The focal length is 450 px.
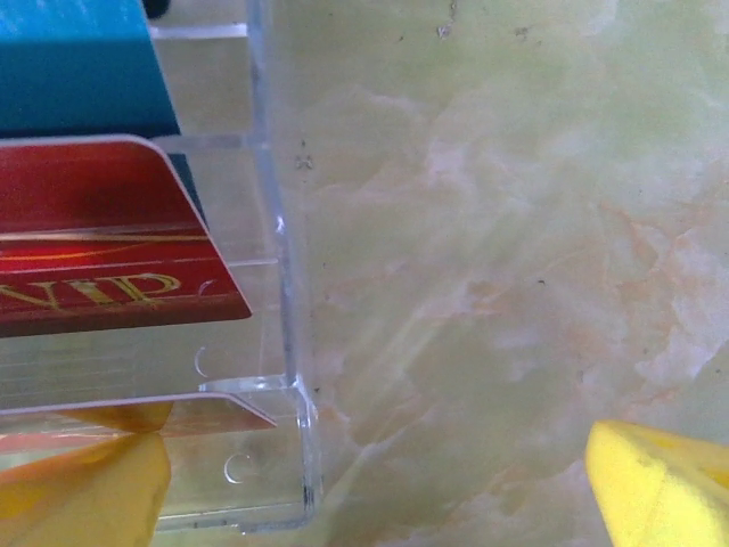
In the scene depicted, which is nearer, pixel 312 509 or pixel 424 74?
pixel 312 509

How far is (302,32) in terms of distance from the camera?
0.14 metres

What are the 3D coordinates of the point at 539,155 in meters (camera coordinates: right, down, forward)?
(0.051, -0.035, 0.132)

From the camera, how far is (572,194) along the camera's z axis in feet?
0.42

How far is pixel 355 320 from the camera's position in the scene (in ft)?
0.39

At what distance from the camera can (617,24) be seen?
0.14m

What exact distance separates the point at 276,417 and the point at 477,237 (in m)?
0.07

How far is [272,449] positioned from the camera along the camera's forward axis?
0.356 ft

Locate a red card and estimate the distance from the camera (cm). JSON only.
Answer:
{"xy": [103, 268], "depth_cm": 7.9}

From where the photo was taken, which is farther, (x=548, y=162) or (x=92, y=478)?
(x=548, y=162)

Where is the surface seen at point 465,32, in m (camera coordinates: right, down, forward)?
(0.031, -0.077, 0.140)

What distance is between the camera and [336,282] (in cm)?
11.9

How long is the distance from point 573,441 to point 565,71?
111 mm

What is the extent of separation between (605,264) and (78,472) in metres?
0.13

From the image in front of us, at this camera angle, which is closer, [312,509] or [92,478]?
[92,478]

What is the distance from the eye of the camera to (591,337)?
12.0 centimetres

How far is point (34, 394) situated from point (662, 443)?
0.14 metres

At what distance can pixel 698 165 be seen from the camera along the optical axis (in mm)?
135
